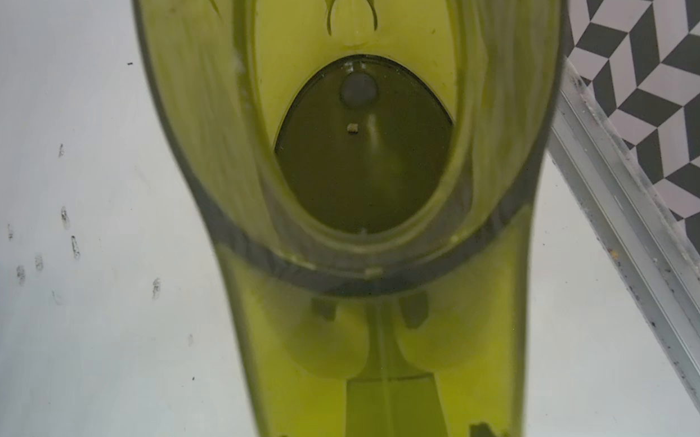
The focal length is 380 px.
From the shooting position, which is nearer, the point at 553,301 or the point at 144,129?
the point at 553,301

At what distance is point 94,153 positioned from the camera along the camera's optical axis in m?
0.219

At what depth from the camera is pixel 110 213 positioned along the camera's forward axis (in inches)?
8.18

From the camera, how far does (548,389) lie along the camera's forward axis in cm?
17.9

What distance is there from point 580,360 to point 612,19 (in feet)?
0.638

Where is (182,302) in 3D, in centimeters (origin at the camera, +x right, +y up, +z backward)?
(-8.8, -4.1, -19.2)

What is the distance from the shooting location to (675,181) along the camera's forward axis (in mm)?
236

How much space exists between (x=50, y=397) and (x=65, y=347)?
0.022m

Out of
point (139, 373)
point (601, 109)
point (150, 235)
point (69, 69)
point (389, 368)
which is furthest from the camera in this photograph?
point (601, 109)

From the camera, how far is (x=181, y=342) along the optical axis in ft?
0.612

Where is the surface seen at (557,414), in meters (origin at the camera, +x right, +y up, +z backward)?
(0.093, -0.083, -0.176)

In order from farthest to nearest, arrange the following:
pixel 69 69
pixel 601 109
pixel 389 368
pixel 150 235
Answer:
1. pixel 601 109
2. pixel 69 69
3. pixel 150 235
4. pixel 389 368

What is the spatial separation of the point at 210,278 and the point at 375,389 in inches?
6.74

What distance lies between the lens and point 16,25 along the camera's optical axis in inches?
9.96

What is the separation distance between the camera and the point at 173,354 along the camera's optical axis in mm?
185

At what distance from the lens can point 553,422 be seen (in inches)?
6.89

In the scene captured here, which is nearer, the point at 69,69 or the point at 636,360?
the point at 636,360

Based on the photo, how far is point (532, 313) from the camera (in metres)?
0.189

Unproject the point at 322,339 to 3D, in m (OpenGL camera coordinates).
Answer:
(-0.003, -0.014, -0.047)

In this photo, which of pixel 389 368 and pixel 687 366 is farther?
pixel 687 366

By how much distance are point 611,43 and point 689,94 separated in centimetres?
5.6

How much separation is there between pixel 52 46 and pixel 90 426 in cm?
22.7
